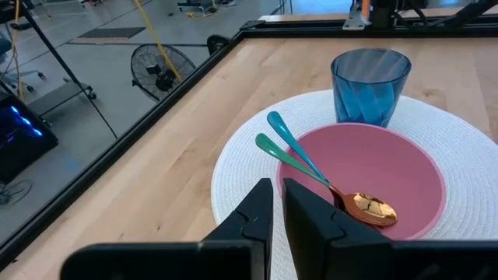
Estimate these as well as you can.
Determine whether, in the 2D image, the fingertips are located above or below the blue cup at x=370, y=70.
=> In the 2D image, the fingertips are below the blue cup at x=370, y=70.
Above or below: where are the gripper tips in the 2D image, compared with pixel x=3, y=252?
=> The gripper tips appear above pixel x=3, y=252 in the 2D image.
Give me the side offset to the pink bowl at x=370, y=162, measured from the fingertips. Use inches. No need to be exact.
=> 5 in to the right, roughly.
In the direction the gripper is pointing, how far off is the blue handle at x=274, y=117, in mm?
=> Still 180 mm.
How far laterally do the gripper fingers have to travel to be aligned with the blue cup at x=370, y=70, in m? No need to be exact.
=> That's 0.15 m to the right.
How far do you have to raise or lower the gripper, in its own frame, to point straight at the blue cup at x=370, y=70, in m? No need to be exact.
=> You'd move 0.03 m up.
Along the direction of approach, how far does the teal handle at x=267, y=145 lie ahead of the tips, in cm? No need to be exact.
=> Around 15 cm forward.
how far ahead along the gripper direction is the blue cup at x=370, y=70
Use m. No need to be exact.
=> Still 0.25 m.
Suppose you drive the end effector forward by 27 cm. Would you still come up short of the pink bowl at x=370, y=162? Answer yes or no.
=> No
